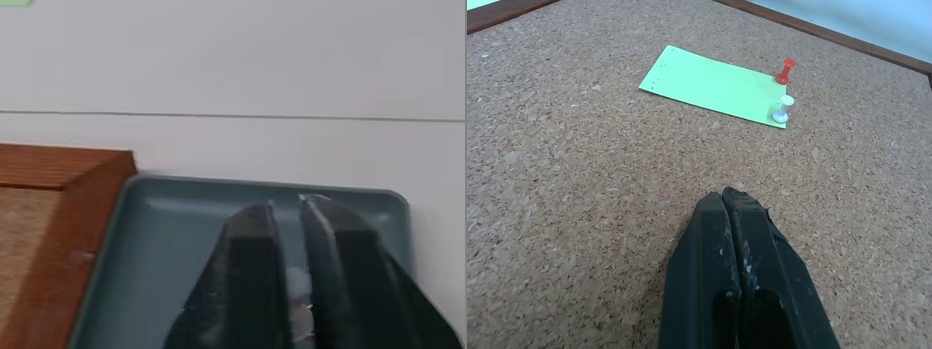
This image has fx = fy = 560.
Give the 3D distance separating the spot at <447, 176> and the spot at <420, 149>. 0.015 meters
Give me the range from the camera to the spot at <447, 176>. 0.194 meters
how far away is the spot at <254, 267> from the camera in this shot 0.074 meters
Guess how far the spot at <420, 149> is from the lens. 0.204 meters
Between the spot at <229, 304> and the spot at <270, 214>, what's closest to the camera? The spot at <229, 304>
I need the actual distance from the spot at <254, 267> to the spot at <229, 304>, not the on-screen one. 0.008 meters
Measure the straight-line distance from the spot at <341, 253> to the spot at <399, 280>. 0.008 meters
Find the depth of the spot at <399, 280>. 0.072 meters
